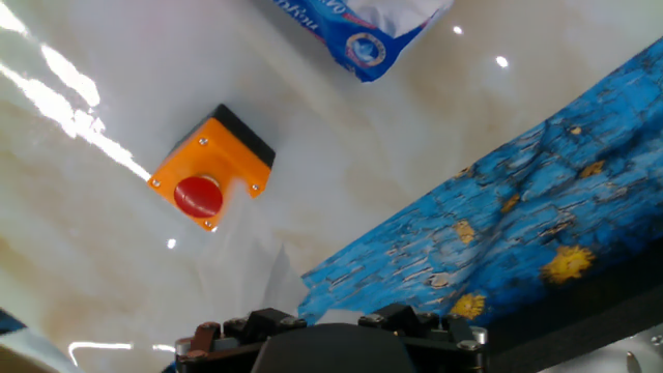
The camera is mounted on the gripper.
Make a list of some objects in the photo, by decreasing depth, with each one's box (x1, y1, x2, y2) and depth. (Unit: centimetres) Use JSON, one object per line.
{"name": "blue patterned cloth", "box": [0, 309, 25, 336], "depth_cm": 63.7}
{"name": "blue patterned cloth", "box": [299, 39, 663, 324], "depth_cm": 46.3}
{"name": "blue plastic package", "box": [272, 0, 453, 82], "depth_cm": 34.8}

